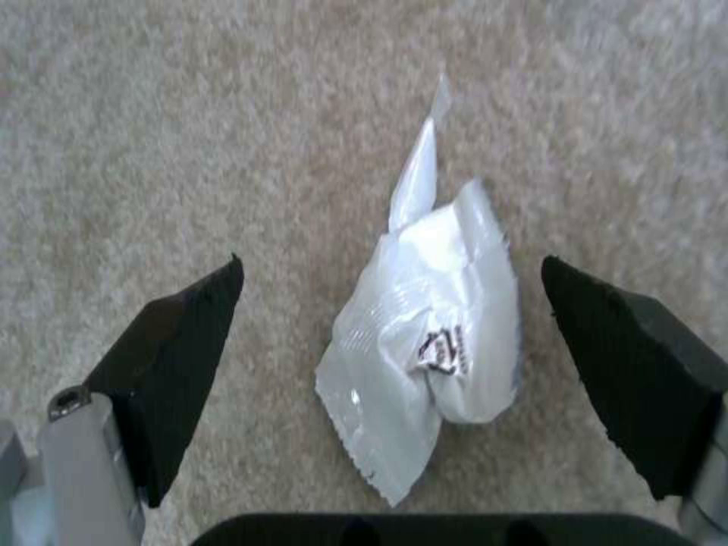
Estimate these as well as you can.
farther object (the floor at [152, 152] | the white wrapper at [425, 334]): the floor
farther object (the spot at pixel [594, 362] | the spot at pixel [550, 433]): the spot at pixel [550, 433]
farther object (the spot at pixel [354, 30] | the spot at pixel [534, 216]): the spot at pixel [354, 30]
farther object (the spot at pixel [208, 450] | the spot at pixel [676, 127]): the spot at pixel [208, 450]
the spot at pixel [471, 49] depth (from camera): 15.5 centimetres
